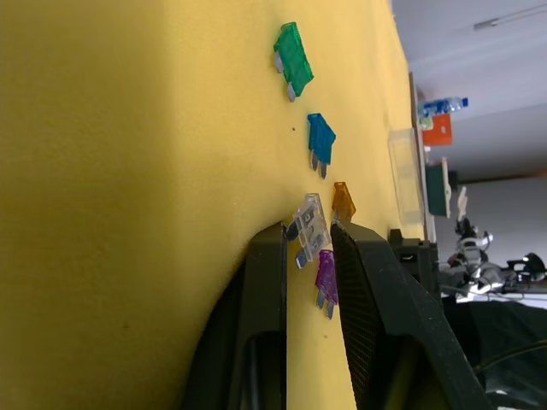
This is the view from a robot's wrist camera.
The image puts the point at (169, 120) at a depth of 0.065 m.
The point at (389, 276) lies at roughly 0.067 m from the camera.
Of the point at (437, 315) and the point at (257, 222), the more remote from the camera is the point at (257, 222).
In the real scene, the point at (389, 276) and the point at (437, 315) are separated by 0.011 m, point to point.
In camera coordinates, the point at (276, 165) has a depth of 0.103 m.
